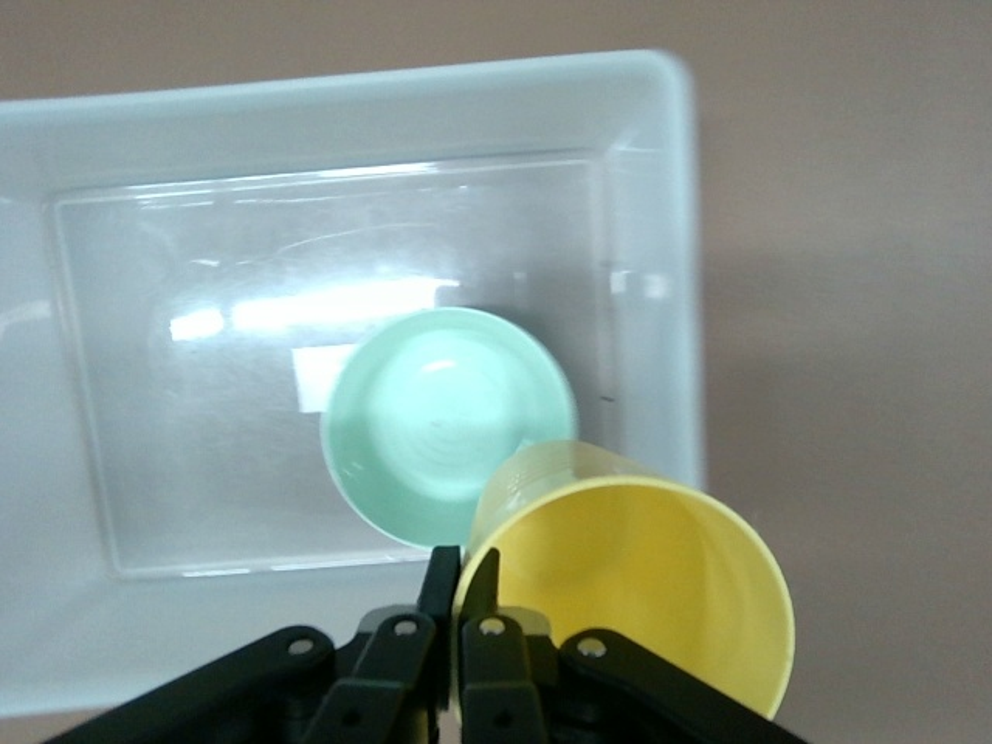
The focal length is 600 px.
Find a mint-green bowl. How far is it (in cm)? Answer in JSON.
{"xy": [453, 388], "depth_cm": 33.3}
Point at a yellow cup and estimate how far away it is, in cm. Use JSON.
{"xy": [611, 546], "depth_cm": 21.7}
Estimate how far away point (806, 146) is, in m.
0.320
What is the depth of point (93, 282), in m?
0.323
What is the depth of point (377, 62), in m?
0.311
